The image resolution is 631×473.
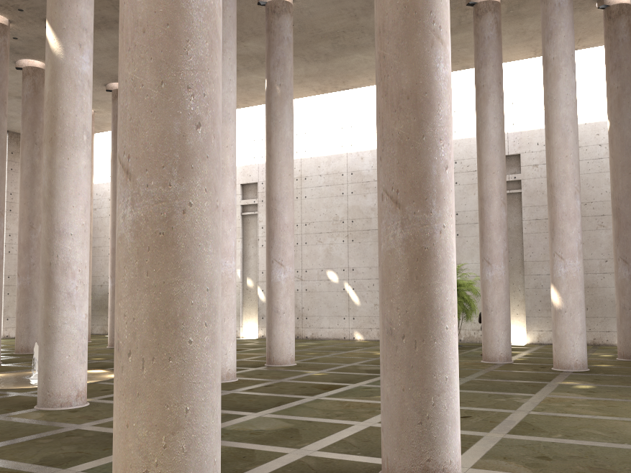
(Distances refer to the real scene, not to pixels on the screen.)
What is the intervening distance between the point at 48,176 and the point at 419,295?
7.73 metres

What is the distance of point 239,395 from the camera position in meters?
12.1

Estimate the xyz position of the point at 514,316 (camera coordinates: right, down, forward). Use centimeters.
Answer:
(769, 311, 2446)

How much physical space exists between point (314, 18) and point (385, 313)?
15.6 m

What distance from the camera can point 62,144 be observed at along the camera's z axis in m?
11.2

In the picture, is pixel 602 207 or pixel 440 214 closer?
pixel 440 214

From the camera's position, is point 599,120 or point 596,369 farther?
point 599,120

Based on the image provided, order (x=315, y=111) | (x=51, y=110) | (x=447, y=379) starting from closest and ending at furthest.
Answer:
(x=447, y=379)
(x=51, y=110)
(x=315, y=111)

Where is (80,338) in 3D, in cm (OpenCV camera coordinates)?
(-407, 176, 1112)

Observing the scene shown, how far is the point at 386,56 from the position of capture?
6562mm

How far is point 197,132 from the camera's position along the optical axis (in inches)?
190

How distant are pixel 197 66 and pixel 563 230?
12875mm

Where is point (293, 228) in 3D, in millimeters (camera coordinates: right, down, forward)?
(-621, -209, 17894)

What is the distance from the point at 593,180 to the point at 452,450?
65.0 ft

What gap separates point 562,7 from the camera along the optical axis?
16.1 meters

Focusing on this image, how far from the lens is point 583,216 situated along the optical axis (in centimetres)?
2338

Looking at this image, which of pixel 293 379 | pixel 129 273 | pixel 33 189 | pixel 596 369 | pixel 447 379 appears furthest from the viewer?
pixel 33 189

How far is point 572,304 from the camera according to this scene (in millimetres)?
15391

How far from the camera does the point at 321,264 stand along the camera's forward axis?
28408 millimetres

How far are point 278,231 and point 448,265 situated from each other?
11.6m

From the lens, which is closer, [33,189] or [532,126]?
[33,189]

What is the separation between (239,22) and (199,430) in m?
17.7

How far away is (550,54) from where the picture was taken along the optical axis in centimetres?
1615
